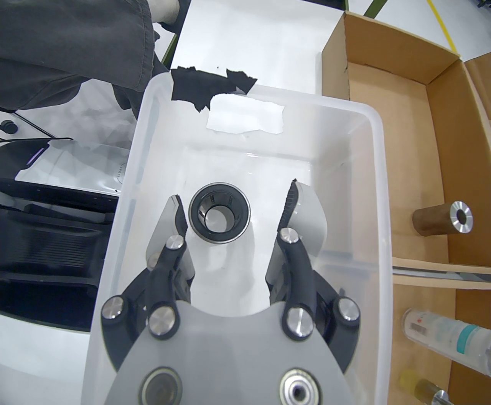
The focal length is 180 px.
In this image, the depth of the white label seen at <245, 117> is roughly 0.180 meters.
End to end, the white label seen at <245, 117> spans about 0.071 meters.
